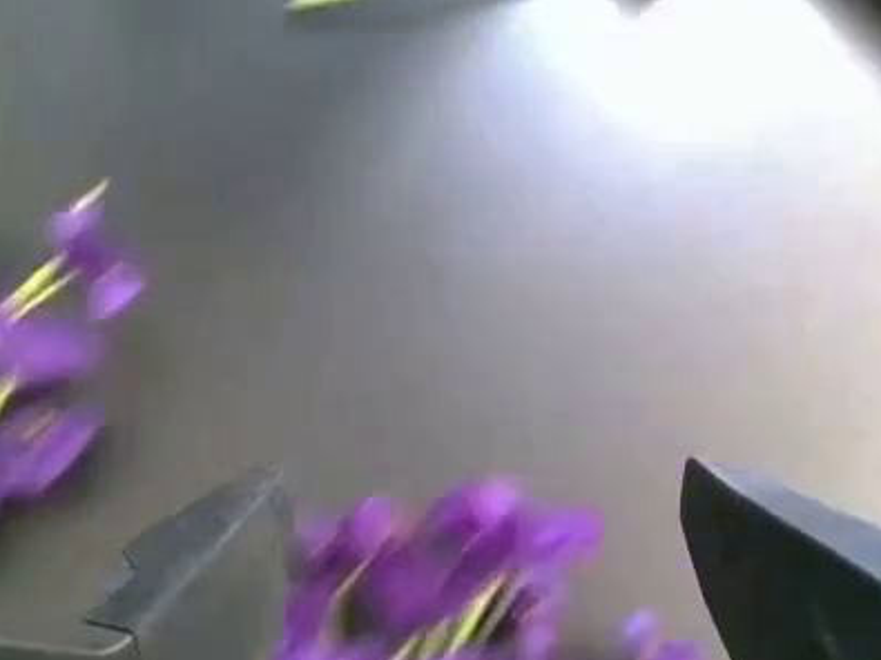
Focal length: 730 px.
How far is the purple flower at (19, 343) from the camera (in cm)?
19.5
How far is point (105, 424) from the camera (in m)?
0.223
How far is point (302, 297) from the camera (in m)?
0.257
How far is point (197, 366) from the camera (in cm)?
23.7
